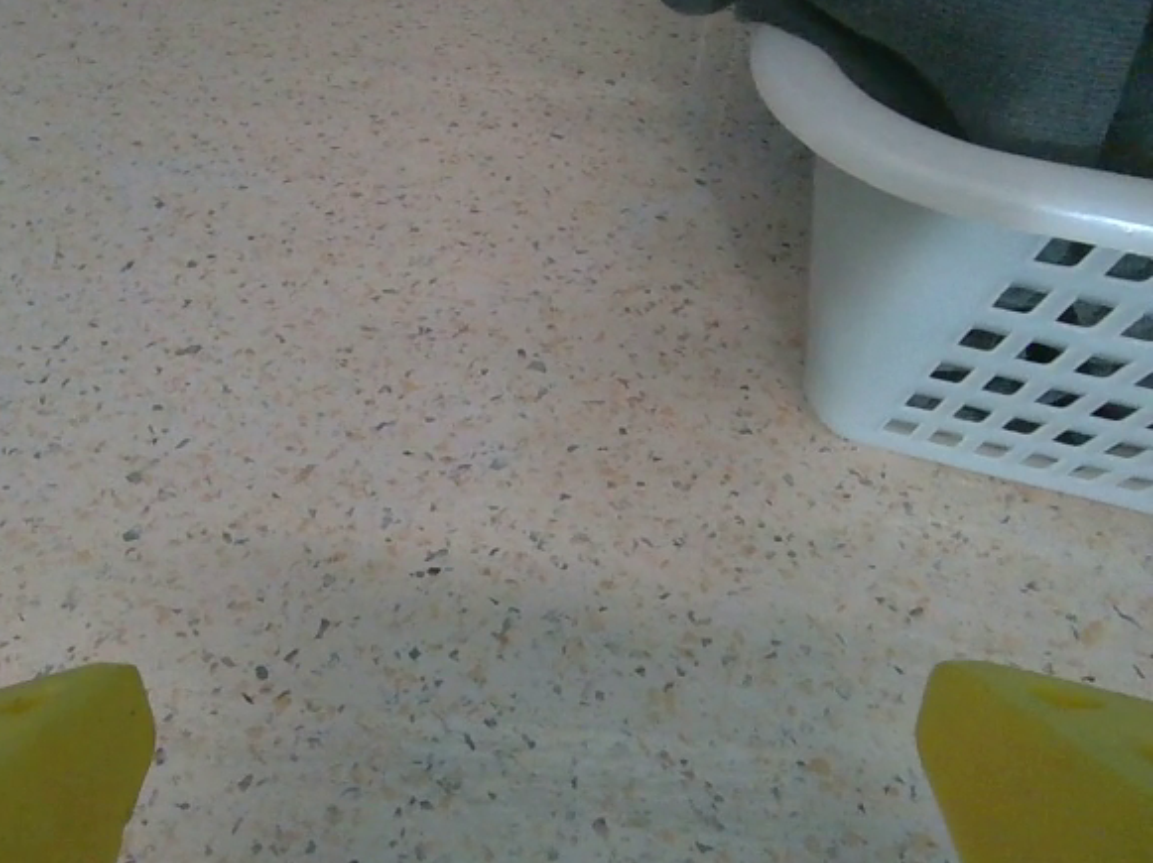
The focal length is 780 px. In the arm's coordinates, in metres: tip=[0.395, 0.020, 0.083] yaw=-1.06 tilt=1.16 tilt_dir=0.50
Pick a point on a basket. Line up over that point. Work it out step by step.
Basket: at (983, 276)
Spot straight below the gripper: (520, 836)
Error right in the picture ~ 0.076 m
Error up in the picture ~ 0.068 m
Picture right, in the arm's axes = (cos(yaw), sin(yaw)) = (cos(-1.06), sin(-1.06)) = (0.489, -0.872)
Picture up, in the arm's axes = (-sin(yaw), cos(yaw)) = (0.872, 0.489)
Move = error right * picture right + error up * picture up = 0.076 * (0.489, -0.872) + 0.068 * (0.872, 0.489) = (0.096, -0.033) m
Goal = tip + move = (0.395, 0.020) + (0.096, -0.033) = (0.491, -0.013) m
Length of the move = sqrt(0.096**2 + (-0.033)**2) = 0.102 m
Lined up already (within 0.02 m)? 0.102 >= 0.02, so no
